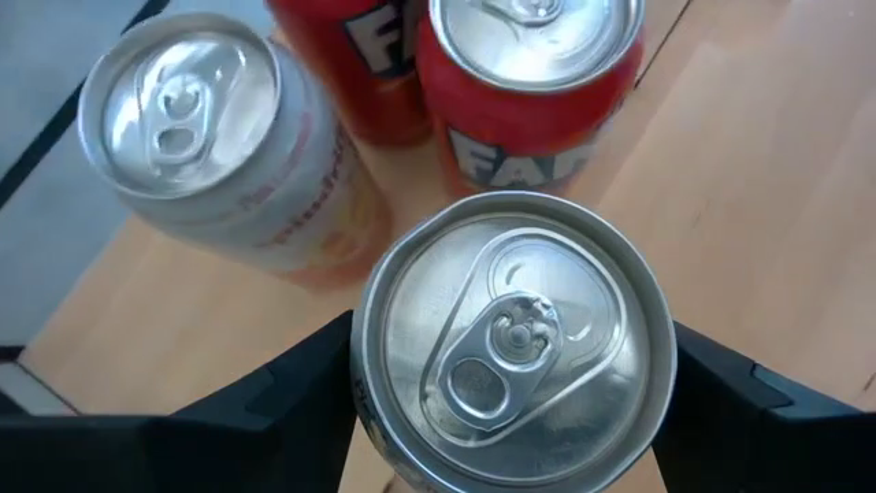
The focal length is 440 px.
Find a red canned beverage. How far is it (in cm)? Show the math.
Pixel: (527, 62)
Endpoints: (426, 97), (623, 97)
Size in pixels = 623 − 426 = 197 px
Physical size ≈ 5.5 cm
Distance from the camera = focal length × physical size ÷ size in pixels = 440 × 5.5 ÷ 197 = 12.3 cm
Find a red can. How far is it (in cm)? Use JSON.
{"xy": [351, 36], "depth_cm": 14.7}
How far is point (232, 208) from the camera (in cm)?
11.9
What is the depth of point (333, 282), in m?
0.229
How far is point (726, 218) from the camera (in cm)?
36.7
